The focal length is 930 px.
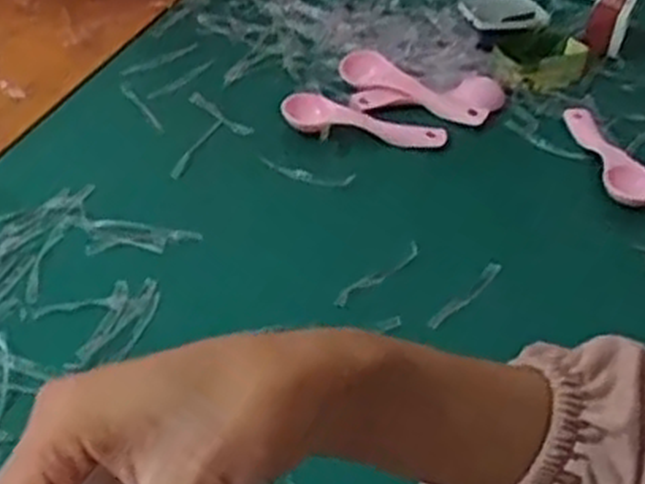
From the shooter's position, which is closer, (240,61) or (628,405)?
(628,405)

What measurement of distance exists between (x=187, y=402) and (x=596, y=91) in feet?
1.67

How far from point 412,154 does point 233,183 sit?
0.12 m

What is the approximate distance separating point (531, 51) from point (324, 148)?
18.3 centimetres

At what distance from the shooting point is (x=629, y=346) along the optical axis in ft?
1.13

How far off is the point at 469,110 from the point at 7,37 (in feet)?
1.11

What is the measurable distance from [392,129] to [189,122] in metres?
0.14

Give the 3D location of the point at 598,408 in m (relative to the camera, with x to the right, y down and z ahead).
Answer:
(0.097, 0.059, 0.333)

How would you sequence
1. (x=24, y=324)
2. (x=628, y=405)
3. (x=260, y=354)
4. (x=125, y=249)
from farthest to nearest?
(x=125, y=249) → (x=24, y=324) → (x=628, y=405) → (x=260, y=354)

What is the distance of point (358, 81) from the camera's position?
2.241ft

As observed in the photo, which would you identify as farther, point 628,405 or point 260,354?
point 628,405

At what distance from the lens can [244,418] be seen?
25.6 cm

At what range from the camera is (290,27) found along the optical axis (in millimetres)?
735

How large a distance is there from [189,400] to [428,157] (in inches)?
15.70

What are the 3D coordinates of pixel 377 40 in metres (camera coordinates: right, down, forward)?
(0.043, -0.157, 0.726)

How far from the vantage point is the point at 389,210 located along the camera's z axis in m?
0.59

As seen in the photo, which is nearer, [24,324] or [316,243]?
[24,324]

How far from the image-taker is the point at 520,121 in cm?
65.1

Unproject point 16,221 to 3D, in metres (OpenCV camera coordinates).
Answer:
(-0.181, -0.012, 0.546)

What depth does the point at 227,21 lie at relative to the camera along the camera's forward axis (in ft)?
2.38

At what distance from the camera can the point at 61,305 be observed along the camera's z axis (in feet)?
1.63

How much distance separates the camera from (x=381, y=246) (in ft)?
2.00

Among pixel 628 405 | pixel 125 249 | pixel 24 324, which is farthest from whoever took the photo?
pixel 125 249
